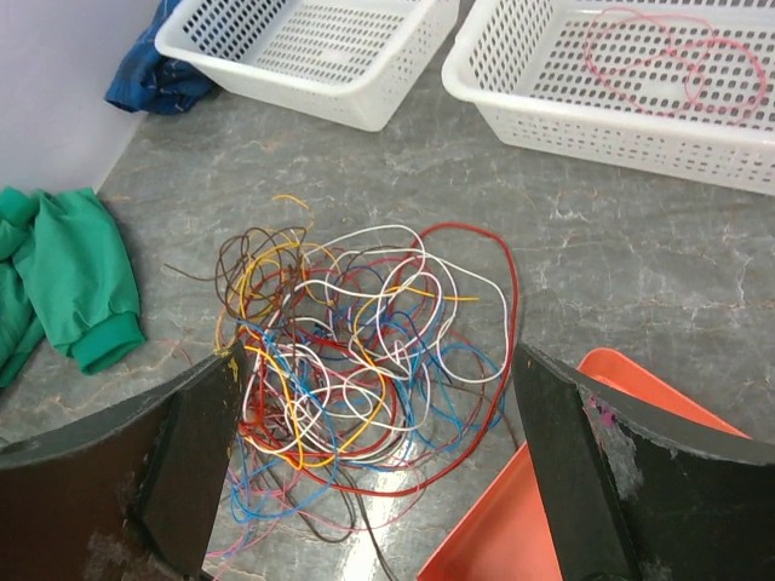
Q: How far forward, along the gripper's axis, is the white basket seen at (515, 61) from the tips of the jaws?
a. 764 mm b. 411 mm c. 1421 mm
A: b
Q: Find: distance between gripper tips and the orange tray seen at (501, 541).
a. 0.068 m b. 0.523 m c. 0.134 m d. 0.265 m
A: d
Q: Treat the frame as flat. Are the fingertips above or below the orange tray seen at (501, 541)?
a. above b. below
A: a
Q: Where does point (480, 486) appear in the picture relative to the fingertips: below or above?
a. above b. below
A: b
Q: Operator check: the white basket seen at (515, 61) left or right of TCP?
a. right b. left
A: a
